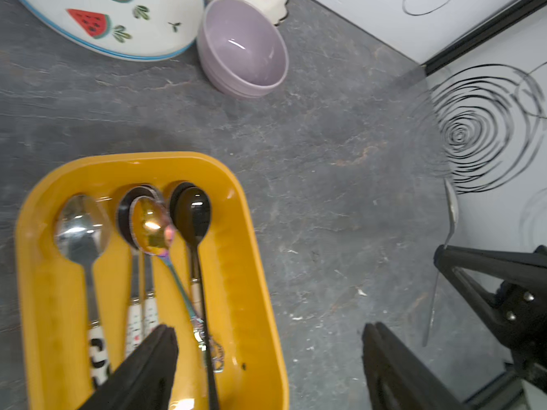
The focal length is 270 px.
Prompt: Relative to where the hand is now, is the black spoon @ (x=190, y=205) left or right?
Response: left

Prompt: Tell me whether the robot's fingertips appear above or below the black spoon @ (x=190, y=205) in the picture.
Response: below

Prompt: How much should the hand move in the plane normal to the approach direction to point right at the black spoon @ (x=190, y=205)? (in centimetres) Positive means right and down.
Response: [-7.7, 5.5]

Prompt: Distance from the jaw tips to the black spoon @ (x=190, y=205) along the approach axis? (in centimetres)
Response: 16.9

